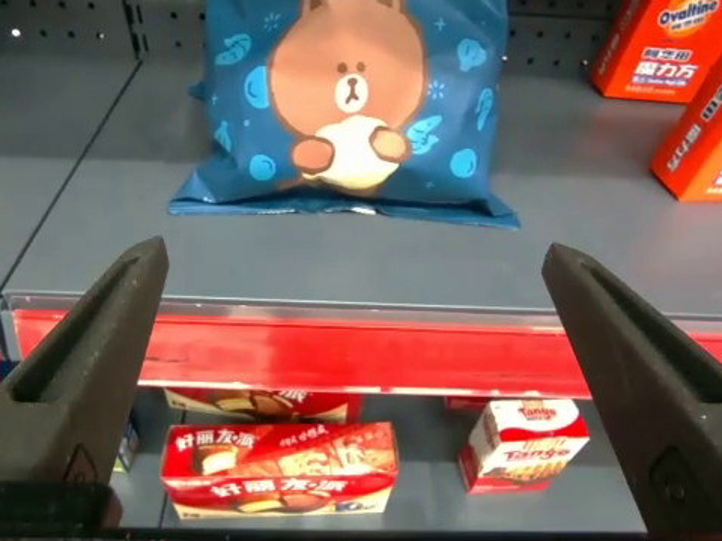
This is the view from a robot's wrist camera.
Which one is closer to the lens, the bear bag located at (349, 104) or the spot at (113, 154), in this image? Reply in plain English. The nearer one is the bear bag located at (349, 104).
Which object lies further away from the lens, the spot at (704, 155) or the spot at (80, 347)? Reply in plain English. The more distant is the spot at (704, 155).
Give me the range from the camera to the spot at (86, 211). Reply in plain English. It's 28.5 centimetres away.
